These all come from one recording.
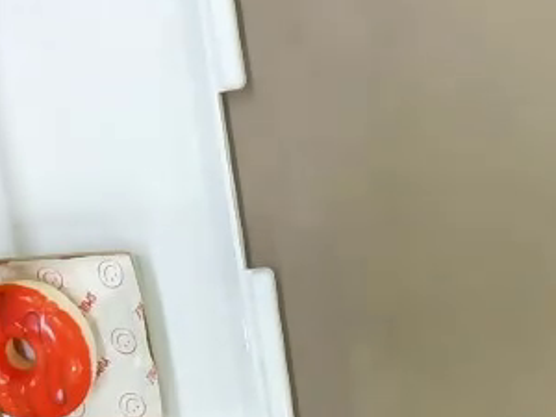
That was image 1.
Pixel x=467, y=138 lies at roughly 0.36 m from the camera.
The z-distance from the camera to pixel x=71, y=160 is 0.39 m.
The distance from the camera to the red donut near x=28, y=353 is 0.40 m.
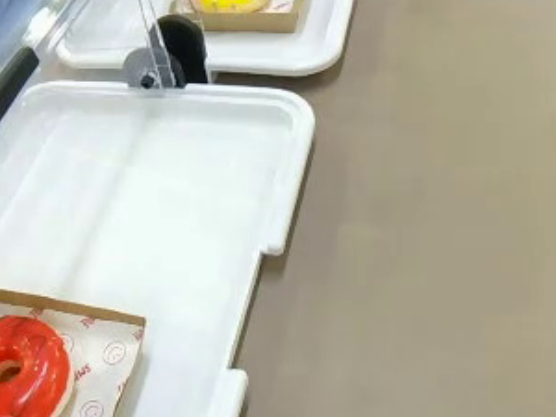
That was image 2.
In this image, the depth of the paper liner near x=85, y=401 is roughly 0.43 m.
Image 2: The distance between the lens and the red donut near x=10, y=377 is 0.43 m.
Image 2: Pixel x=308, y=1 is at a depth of 0.74 m.
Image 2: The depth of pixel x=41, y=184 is 0.58 m.
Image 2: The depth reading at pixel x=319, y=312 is 0.48 m.
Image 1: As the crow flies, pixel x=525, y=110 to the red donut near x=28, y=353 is 0.33 m.
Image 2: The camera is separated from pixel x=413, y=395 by 0.43 m.
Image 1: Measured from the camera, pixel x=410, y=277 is 0.38 m away.
